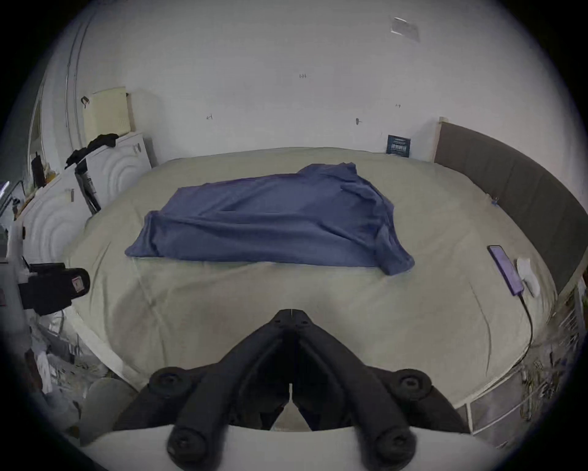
Of the spot at (305,331) and the spot at (176,153), the more distant from the viewpoint is the spot at (176,153).
From the viewpoint of this photo, the spot at (242,327) is 0.198 m away.
The estimated distance from the spot at (305,331) to the spot at (176,153) is 1.559 m.
Seen from the camera, the spot at (211,340) lies at a depth of 0.181 m.
Looking through the camera, the spot at (288,374) is about 0.082 m away.
Looking through the camera, the spot at (341,309) is about 0.217 m away.
From where the picture was taken, the spot at (293,327) is about 0.084 m away.
